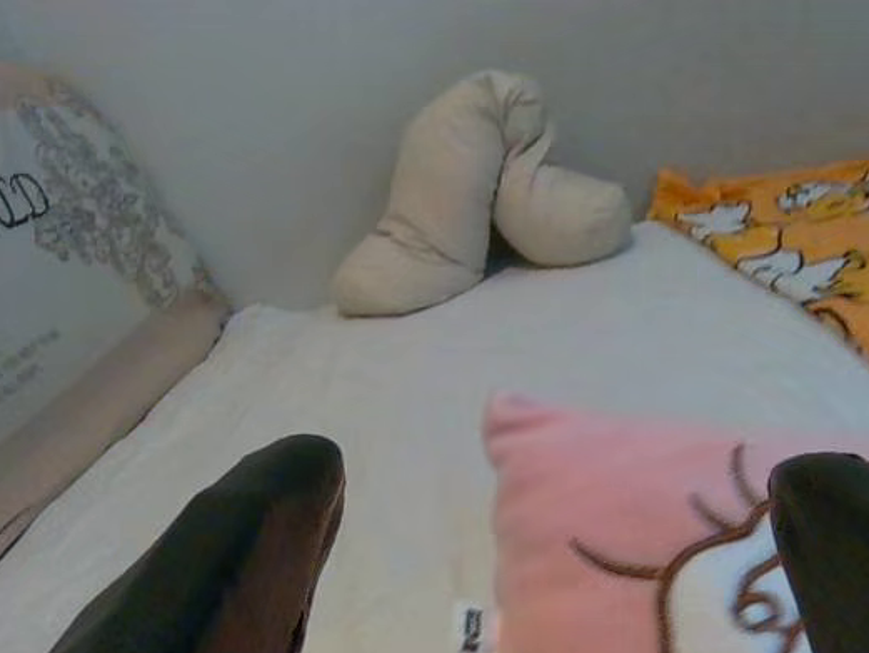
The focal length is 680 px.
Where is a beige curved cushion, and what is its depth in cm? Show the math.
Location: (472, 192)
Edges: (438, 95), (485, 264)
Size in the image = sqrt((485 - 438)^2 + (264 - 95)^2) = 175 px
True size ≈ 27.0 cm
Distance = focal length * true size / size in the image = 680 * 27.0 / 175 = 104.9 cm
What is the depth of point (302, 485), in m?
0.089
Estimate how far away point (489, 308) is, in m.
0.976
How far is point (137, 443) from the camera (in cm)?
83.4
